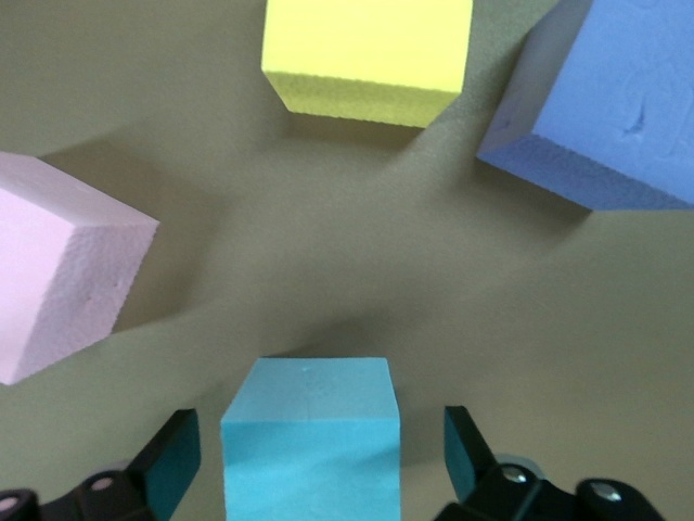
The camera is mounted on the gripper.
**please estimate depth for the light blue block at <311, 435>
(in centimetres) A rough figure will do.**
14 cm

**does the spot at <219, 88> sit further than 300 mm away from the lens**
no

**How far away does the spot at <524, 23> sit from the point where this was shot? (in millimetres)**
175 mm

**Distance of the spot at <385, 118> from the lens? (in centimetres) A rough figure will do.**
17 cm

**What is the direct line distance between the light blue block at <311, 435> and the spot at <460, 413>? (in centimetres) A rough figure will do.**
5 cm

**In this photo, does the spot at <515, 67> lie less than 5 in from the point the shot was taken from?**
no

